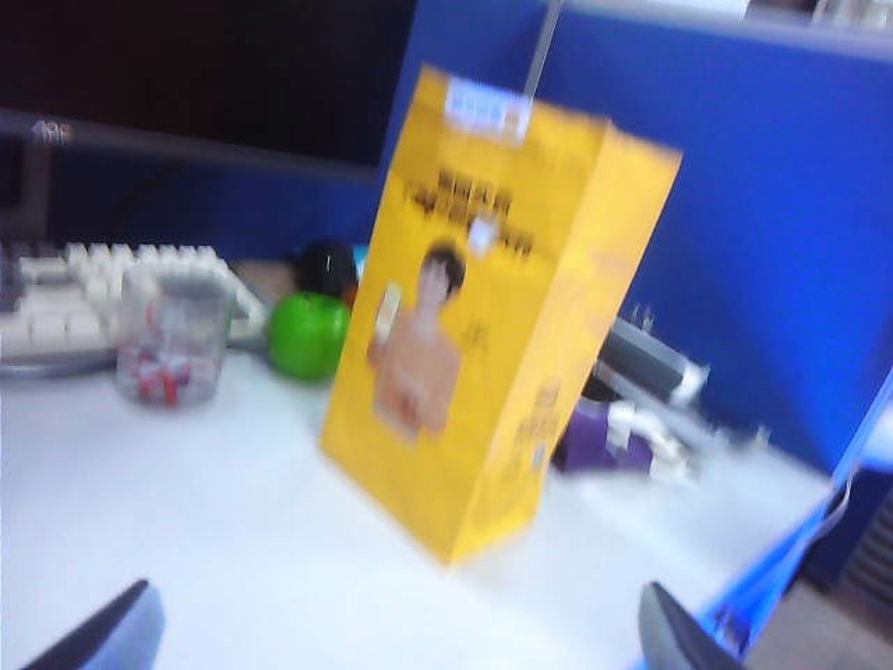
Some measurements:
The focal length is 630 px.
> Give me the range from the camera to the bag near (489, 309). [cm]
37.4 cm
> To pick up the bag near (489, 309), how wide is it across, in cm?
16.8 cm
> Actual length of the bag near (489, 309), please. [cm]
28.1 cm
